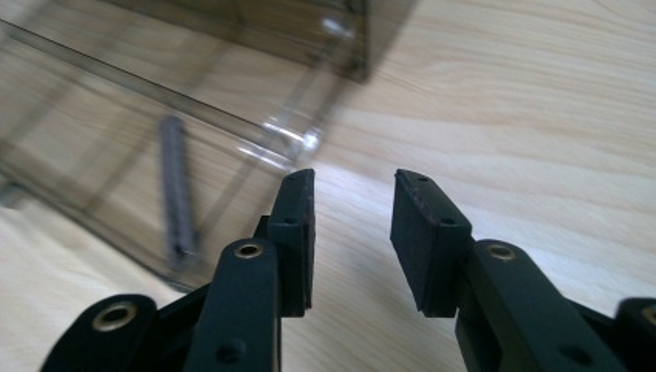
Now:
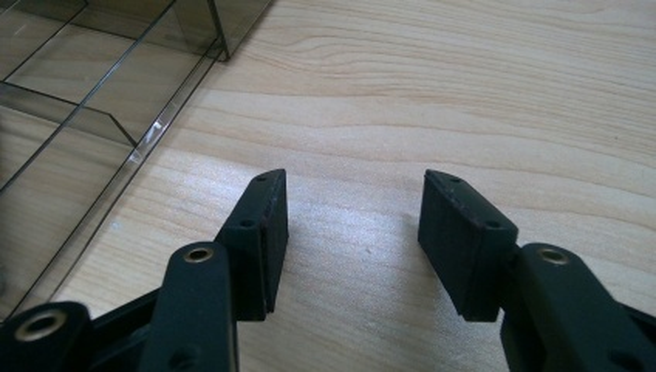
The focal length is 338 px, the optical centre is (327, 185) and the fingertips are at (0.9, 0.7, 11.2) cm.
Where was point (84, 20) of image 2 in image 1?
[239, 38]
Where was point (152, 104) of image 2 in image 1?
[301, 119]
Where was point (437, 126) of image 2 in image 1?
[564, 160]
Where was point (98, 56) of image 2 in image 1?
[254, 72]
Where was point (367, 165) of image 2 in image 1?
[493, 193]
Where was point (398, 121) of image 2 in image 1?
[525, 152]
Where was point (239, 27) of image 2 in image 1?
[373, 48]
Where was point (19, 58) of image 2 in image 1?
[189, 70]
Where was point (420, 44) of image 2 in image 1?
[550, 71]
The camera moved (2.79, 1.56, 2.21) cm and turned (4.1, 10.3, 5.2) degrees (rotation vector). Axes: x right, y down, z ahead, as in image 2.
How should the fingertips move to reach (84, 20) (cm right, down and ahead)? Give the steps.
Same point in image 1: (239, 38)
Lens distortion: small
Without the rotation = (239, 38) rotated by (-4.1, -10.3, -5.2) degrees = (161, 69)
Shift in x = 161 - 84 = 77 px
Pixels from centre = 161 - 327 = -166 px
Depth = (focal length × move right - pixels from centre × move ahead) / shift = (338 × 2.79 - (-166) × 2.21) / 77 = (943.02 - (-366.86)) / 77 = 1309.88 / 77 = 17.0 cm
Right of the camera ≈ -12.4 cm
Down from the camera ≈ -8.4 cm
From the fingertips = (right, down, depth) - fingertips = (-12.4, -8.4, 17.0) - (0.9, 0.7, 11.2) = (-13.3, -9.1, 5.8) cm
Is that point where the fingertips would close? no
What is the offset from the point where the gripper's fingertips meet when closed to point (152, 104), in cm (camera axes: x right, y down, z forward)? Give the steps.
Same point in image 1: (301, 119)
Lens distortion: small
Without the rotation = (301, 119) rotated by (-4.1, -10.3, -5.2) degrees = (234, 148)
Shift in x = 234 - 152 = 82 px
Pixels from centre = 234 - 327 = -93 px
Depth = (focal length × move right - pixels from centre × move ahead) / shift = (338 × 2.79 - (-93) × 2.21) / 82 = (943.02 - (-205.53)) / 82 = 1148.55 / 82 = 14.0 cm
Right of the camera = (x - centre x) × depth / focal length = (152 - 327) × 14.0 / 338 = -7.2 cm
Down from the camera = (y - centre y) × depth / focal length = (104 - 185) × 14.0 / 338 = -3.4 cm
From the fingertips = (right, down, depth) - fingertips = (-7.2, -3.4, 14.0) - (0.9, 0.7, 11.2) = (-8.1, -4.1, 2.8) cm
Is that point where the fingertips would close? no
